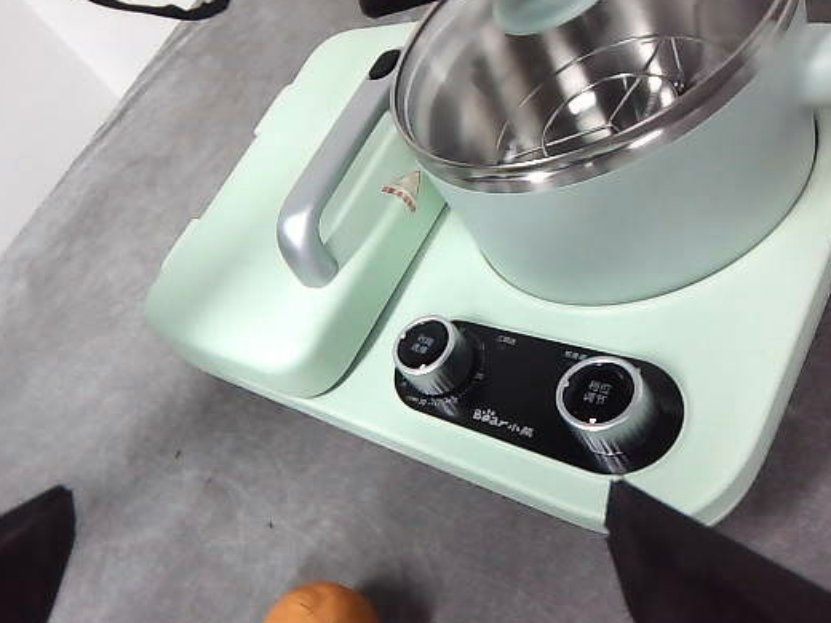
Operator: how far till the fingertips are even with the lid at (505, 109)
Give it in mm. A rough figure will do.
Robot: 247 mm.
Operator: how far till the fingertips are even with the small knob at (433, 357)
Give it in mm. A rough figure will do.
Robot: 193 mm.
Operator: how far till the fingertips are even with the side handle at (299, 237)
Give it in mm. A rough figure will do.
Robot: 244 mm.
Operator: To aim the TCP right at the lid at (505, 109), is that up or down in the image?
Robot: Up.
Operator: Which way must you shift to be aligned with the small knob at (433, 357): left or right?
Robot: Right.
